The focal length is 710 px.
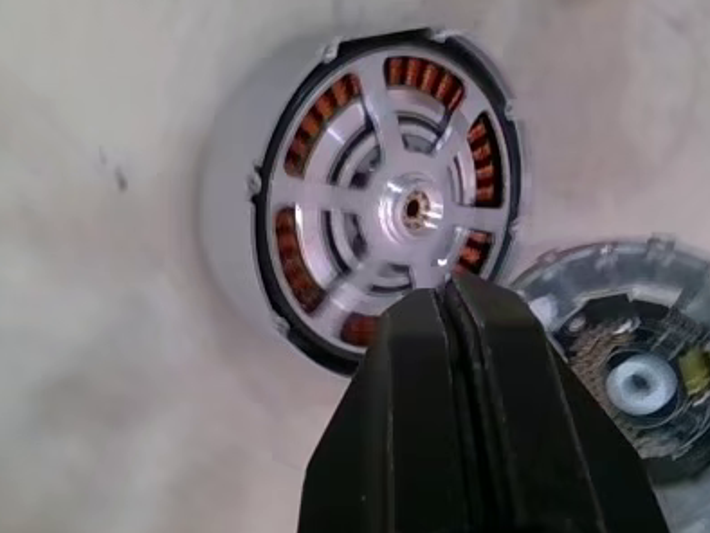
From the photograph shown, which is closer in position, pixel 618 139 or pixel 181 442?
pixel 181 442

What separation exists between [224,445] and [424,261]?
74 mm

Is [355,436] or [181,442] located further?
[181,442]

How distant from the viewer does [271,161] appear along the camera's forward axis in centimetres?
17.2

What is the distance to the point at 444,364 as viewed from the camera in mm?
74

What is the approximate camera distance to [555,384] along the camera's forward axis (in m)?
0.070

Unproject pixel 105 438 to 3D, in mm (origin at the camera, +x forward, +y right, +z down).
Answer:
(173, -61, 42)

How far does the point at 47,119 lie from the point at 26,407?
65mm

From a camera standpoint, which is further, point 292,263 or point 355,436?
point 292,263

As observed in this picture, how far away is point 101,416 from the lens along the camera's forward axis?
0.172 metres

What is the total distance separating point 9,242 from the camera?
15.2 cm

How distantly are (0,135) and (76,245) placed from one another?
28 mm

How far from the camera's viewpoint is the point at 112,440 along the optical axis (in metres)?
0.175

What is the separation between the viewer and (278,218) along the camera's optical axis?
175 mm

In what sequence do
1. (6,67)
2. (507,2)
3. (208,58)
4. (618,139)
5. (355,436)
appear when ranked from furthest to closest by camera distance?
(618,139) → (507,2) → (208,58) → (6,67) → (355,436)

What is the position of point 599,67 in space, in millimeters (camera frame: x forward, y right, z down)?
(263, 93, -76)

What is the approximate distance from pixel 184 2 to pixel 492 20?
0.105 metres

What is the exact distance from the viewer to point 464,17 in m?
0.216

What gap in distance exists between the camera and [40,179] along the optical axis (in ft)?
0.502

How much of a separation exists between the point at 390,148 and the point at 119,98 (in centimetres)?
6.6

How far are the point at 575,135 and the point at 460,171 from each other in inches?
3.68

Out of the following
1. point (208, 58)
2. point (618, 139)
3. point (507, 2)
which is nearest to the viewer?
point (208, 58)

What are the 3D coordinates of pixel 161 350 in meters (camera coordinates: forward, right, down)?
(0.177, -0.048, 0.021)
